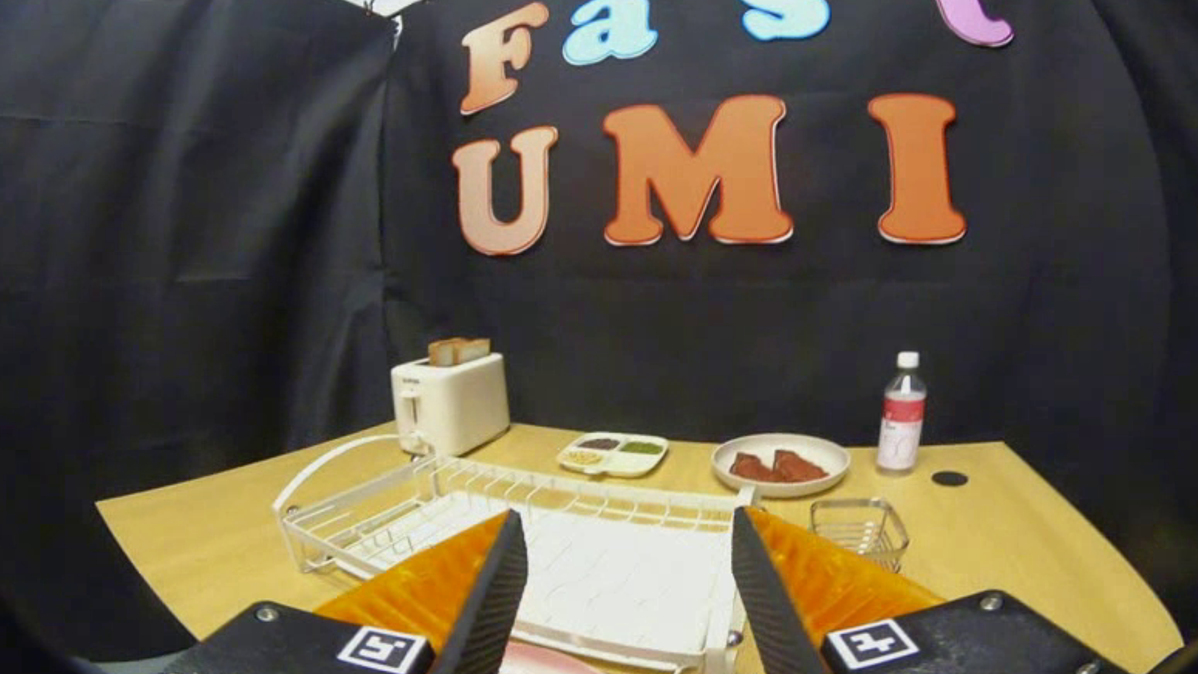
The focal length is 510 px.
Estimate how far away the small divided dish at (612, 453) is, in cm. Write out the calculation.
Real size ~ 15.2 cm
Edge pixels: (560, 452), (665, 458)
Apparent size = sqrt((665 - 560)**2 + (458 - 452)**2) = 105 px
Distance from the camera = focal length * real size / apparent size = 510 * 15.2 / 105 = 73.8 cm
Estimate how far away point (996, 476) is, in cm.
49.2
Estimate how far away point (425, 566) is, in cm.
10.4
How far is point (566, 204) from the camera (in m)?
0.947
